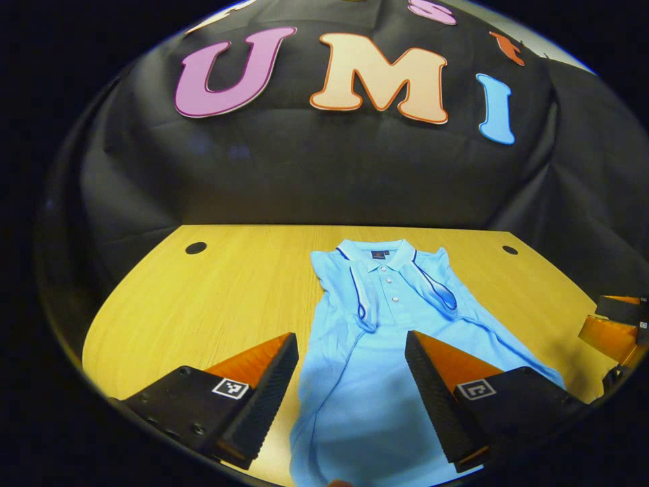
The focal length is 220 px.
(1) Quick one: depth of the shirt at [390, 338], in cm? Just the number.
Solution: 23.6
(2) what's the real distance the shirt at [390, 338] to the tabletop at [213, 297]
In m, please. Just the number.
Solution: 0.270
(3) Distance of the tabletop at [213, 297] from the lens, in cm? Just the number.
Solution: 30.5
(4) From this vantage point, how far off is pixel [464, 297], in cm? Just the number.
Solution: 27.4
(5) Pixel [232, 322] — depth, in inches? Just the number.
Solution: 10.4
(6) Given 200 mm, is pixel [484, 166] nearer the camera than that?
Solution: no
